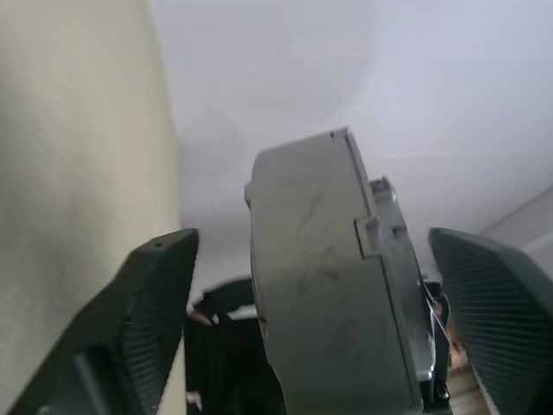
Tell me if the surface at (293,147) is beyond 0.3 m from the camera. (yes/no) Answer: no
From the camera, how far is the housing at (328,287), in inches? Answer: 3.1 in or so.
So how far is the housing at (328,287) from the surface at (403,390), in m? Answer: Somewhere around 0.029 m.
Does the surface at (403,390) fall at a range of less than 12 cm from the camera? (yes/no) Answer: yes
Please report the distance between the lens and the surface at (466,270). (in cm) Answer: Maybe 8.5 cm.
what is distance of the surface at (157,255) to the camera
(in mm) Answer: The surface at (157,255) sits about 77 mm away.
